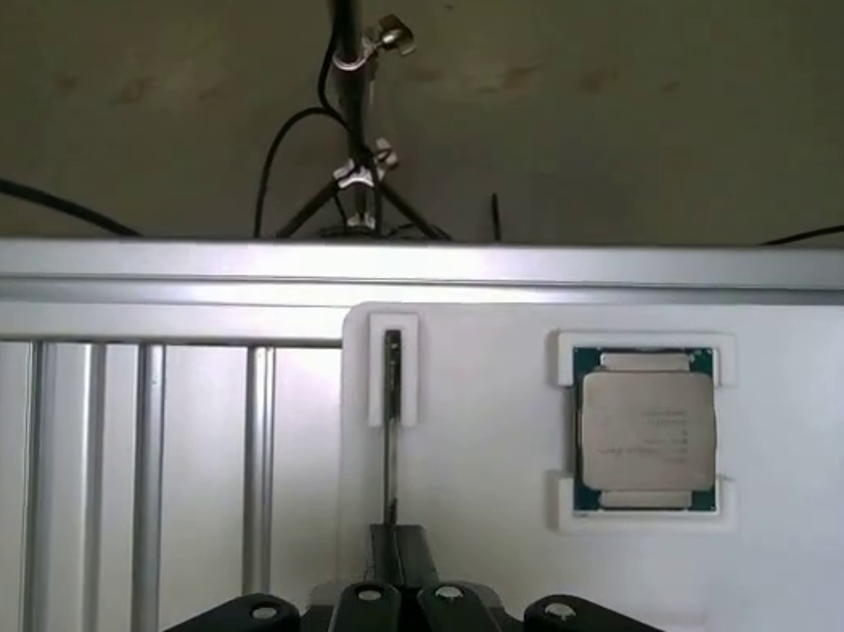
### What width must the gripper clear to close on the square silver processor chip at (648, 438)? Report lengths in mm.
43 mm.

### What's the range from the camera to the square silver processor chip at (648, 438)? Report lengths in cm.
19.9 cm.

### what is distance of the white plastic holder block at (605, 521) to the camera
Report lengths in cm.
20.3 cm.

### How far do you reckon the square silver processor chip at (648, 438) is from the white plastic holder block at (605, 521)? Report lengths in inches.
1.2 in.

